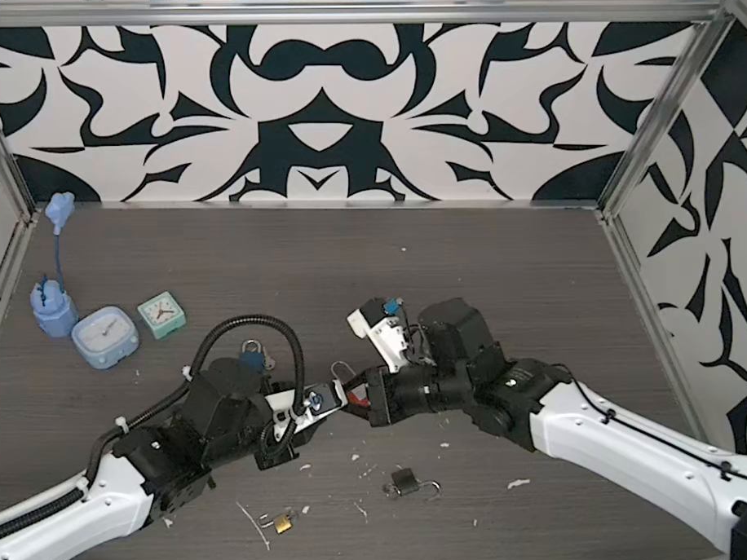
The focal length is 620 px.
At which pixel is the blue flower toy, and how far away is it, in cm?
(55, 314), 99.9 cm
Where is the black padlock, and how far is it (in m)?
(404, 481), 0.885 m
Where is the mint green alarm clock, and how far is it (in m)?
(162, 311), 1.049 m
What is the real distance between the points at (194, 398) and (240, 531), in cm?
33.5
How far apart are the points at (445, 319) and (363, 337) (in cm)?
13.5
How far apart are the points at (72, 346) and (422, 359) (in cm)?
58.5
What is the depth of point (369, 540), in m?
0.844
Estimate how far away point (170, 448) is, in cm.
60.7
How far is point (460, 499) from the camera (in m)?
0.876
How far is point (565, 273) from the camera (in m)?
1.155
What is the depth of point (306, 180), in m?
1.248
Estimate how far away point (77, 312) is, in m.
1.063
